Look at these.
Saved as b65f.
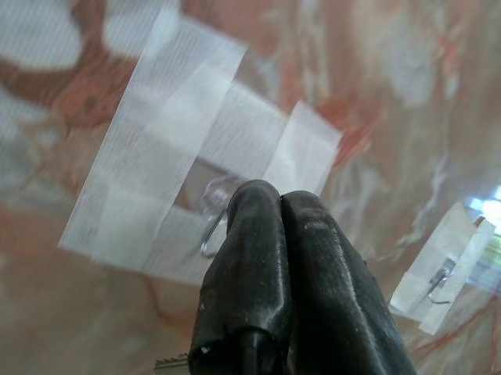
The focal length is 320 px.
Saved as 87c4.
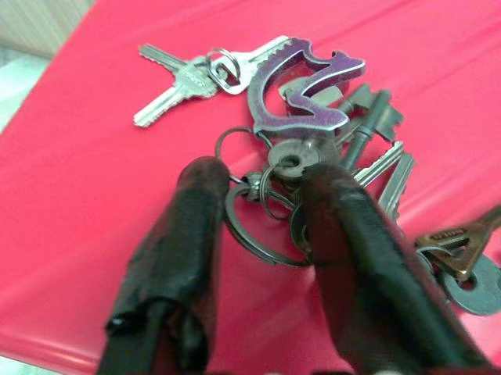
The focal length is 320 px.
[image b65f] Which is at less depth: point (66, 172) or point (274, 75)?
Point (66, 172).
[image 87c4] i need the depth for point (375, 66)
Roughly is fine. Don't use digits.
One hundred forty-four millimetres.
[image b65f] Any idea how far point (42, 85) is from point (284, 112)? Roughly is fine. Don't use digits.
Eighty-eight millimetres.
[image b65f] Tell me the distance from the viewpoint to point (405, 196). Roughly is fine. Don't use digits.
Two hundred four millimetres.
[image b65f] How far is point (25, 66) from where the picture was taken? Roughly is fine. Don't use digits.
Ninety-four millimetres.
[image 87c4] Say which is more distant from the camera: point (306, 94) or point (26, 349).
Point (306, 94).
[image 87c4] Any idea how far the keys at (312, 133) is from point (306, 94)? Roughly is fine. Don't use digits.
Twenty-three millimetres.
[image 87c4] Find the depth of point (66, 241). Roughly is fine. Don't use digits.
One hundred eleven millimetres.
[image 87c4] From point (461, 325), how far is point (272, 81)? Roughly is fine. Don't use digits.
One hundred thirteen millimetres.
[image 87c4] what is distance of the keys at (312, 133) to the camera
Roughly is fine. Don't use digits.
One hundred fifteen millimetres.
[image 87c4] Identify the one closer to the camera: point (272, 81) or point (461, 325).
Point (461, 325).
